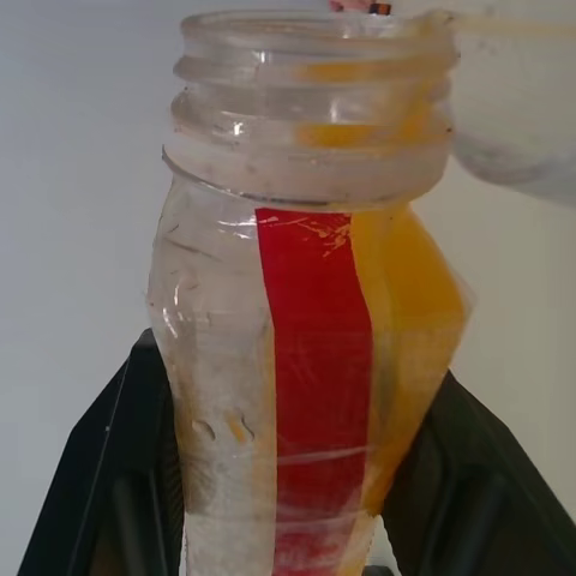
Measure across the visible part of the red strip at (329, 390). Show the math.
Actual size: about 1.2 cm
Endpoints: (276, 393), (369, 388)
Apparent size = sqrt((369 - 276)^2 + (393 - 388)^2) = 93 px
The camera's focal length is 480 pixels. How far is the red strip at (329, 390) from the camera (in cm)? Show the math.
Depth = focal length * actual size / apparent size = 480 * 1.2 / 93 = 6.2 cm
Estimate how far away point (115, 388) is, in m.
0.07
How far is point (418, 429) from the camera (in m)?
0.07
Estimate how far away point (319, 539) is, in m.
0.07
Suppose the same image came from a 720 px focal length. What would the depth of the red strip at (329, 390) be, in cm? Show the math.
Depth = focal length * actual size / apparent size = 720 * 1.2 / 93 = 9.3 cm
